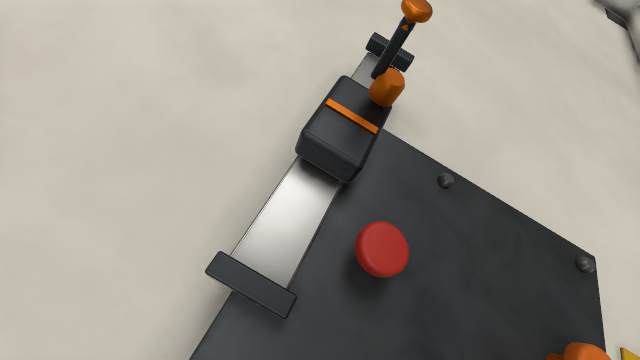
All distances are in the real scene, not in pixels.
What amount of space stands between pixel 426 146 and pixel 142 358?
357 mm

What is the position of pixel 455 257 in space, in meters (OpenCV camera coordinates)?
(0.126, 0.072, 0.242)

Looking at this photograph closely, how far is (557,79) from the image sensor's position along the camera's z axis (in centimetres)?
54.5

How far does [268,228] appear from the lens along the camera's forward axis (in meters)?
0.202

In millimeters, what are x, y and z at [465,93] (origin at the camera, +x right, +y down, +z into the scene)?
(239, -142, 429)

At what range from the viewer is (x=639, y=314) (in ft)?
1.073

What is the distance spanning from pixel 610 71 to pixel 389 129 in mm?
724

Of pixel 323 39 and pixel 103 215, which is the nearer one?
pixel 103 215

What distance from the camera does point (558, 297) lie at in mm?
256

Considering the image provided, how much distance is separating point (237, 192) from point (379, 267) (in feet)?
0.483

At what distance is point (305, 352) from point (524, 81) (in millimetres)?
601

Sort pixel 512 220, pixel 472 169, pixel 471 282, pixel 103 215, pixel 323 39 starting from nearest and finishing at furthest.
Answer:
pixel 103 215
pixel 471 282
pixel 512 220
pixel 472 169
pixel 323 39

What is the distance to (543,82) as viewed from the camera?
1.711ft

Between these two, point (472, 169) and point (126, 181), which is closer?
point (126, 181)

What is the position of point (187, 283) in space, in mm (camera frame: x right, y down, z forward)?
(-105, 82, 207)

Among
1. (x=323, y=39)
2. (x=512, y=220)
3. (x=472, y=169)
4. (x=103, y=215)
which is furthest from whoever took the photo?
(x=323, y=39)

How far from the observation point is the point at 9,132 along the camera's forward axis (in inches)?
8.58

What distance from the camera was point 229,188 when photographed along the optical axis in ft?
0.819

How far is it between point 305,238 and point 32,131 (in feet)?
0.823

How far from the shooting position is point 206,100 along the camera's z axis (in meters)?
0.285

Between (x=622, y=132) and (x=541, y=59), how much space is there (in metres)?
0.213

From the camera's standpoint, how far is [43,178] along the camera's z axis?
210 millimetres

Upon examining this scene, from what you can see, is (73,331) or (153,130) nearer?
(73,331)
